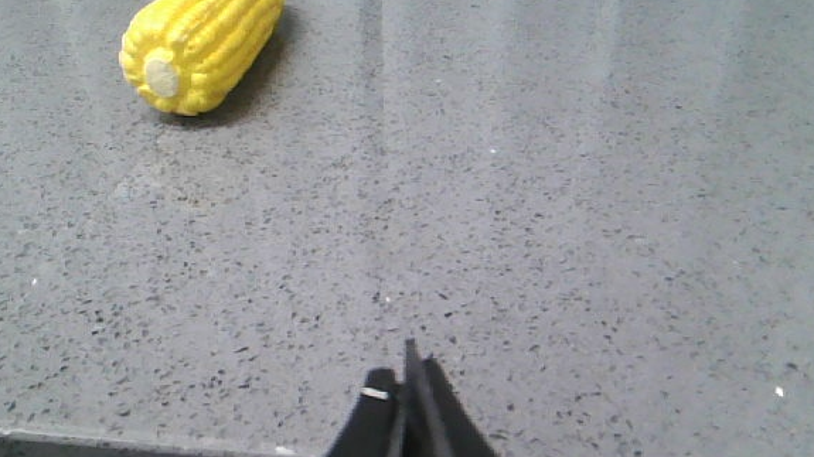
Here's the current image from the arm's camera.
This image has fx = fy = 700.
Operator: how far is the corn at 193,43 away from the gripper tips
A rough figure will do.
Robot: 23 cm.
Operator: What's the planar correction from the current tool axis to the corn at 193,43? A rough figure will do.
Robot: 9 cm to the left / 4 cm up.
